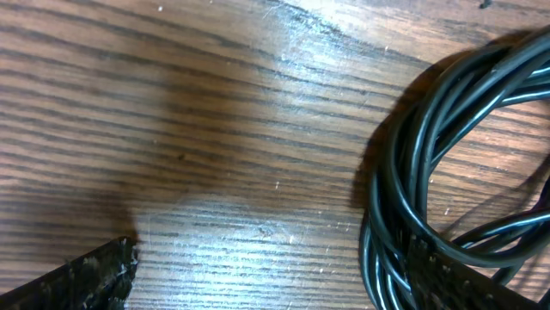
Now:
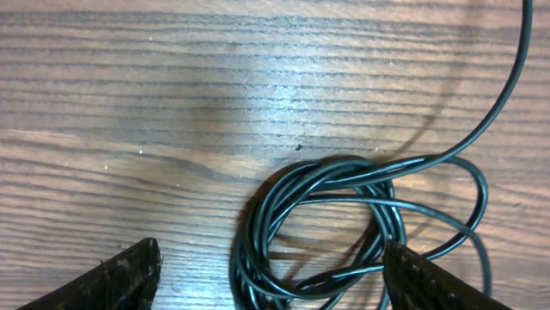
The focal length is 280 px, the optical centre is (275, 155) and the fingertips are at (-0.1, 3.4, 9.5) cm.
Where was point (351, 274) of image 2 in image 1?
[544, 218]
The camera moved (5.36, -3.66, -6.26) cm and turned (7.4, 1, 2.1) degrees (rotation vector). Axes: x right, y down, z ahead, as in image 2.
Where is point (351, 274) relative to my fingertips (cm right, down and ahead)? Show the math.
In image 1: (544, 218)
Lens distortion: small
With the camera's turn undone = (544, 218) rotated by (-7.4, -1, -2.1) degrees = (547, 246)
Disparity in x = 547 − 351 = 196 px
Pixels from centre = 547 − 275 = 272 px
Depth = (focal length × move right − pixels from centre × move ahead) ÷ disparity = (280 × 5.36 − 272 × (-6.26)) ÷ 196 = (1500.8 − (-1702.72)) ÷ 196 = 3203.52 ÷ 196 = 16.3 cm
Right of the camera = (x − centre x) × depth ÷ focal length = (351 − 275) × 16.3 ÷ 280 = 4.4 cm
Down from the camera = (y − centre y) × depth ÷ focal length = (274 − 155) × 16.3 ÷ 280 = 6.9 cm
Offset = (right, down, depth) − fingertips = (4.4, 6.9, 16.3) − (-0.1, 3.4, 9.5) = (4.5, 3.5, 6.8) cm
Between the fingers? no
